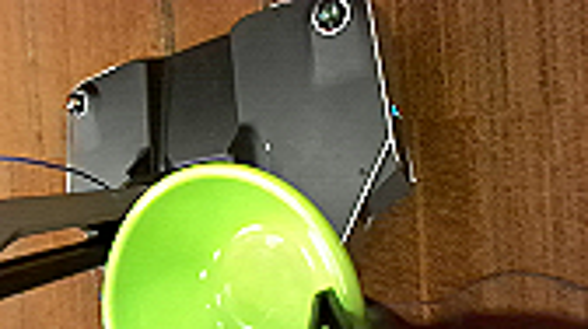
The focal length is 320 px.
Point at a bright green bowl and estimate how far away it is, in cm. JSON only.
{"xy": [229, 250], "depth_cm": 16.6}
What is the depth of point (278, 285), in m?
0.16
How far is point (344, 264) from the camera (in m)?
0.15
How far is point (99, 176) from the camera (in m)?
0.62
